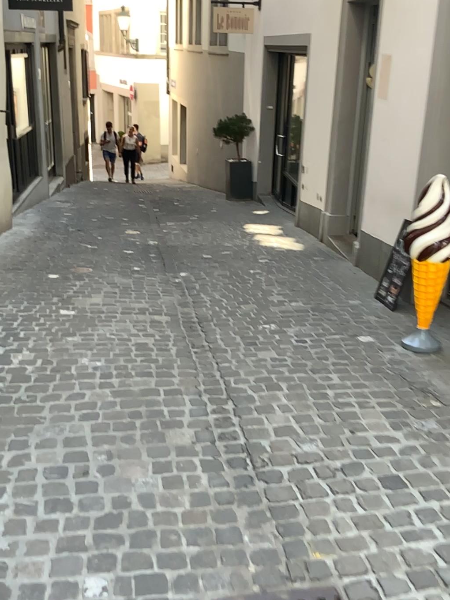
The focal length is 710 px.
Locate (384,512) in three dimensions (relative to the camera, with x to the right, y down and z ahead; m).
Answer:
(0.53, 0.70, 2.34)

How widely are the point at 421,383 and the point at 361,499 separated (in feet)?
3.68

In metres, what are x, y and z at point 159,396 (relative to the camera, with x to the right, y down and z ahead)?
(-0.30, 0.44, 3.19)

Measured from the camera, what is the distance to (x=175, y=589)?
2016 millimetres

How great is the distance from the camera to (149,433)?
285 cm

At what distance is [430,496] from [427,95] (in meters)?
2.87

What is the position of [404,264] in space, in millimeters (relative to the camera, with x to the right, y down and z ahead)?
(1219, -242, 4780)

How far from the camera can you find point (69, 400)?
3.13 m

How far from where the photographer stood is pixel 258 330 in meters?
4.21

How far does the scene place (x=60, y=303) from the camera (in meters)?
4.65

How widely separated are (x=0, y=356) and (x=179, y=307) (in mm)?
1363

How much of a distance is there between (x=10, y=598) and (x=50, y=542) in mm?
248

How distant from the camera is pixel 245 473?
2.58m

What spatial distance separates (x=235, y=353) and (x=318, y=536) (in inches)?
64.1

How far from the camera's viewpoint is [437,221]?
3.70 metres

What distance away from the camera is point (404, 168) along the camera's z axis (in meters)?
4.90

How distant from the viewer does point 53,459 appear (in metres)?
2.63
